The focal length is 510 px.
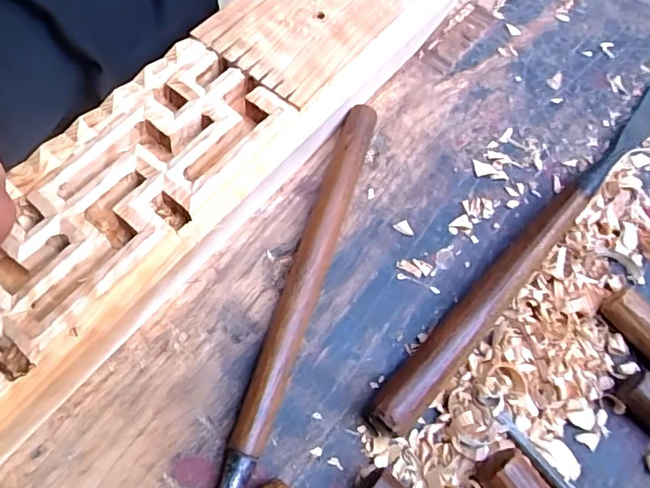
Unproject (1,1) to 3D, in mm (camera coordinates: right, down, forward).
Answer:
(-141, -106, 209)

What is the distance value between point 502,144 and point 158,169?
18.2 centimetres

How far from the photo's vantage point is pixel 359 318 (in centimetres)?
23.3

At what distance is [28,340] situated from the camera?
0.18m

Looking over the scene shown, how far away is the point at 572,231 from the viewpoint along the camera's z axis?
26.1cm

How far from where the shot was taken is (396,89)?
29.0 cm

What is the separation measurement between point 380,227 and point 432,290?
0.125 feet

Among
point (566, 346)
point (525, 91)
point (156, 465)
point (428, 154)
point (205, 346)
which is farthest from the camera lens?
point (525, 91)

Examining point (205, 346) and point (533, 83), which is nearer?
point (205, 346)

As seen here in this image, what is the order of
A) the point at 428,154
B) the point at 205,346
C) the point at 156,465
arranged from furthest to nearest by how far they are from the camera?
the point at 428,154
the point at 205,346
the point at 156,465

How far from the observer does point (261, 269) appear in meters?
0.23

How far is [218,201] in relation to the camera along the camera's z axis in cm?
21.8

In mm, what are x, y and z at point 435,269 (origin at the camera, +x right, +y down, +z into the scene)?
(51, 12, 248)

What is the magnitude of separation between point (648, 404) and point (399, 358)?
0.10m

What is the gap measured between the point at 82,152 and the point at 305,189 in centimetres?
10.5

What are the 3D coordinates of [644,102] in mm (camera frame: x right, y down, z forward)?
(182, -81, 310)

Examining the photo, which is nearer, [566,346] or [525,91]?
[566,346]

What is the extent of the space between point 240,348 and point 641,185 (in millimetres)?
224

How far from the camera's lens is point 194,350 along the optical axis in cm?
21.5

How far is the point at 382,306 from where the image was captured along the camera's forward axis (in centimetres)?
23.6

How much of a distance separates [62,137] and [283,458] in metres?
0.17

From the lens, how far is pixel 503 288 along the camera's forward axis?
0.750ft

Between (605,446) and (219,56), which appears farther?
(219,56)
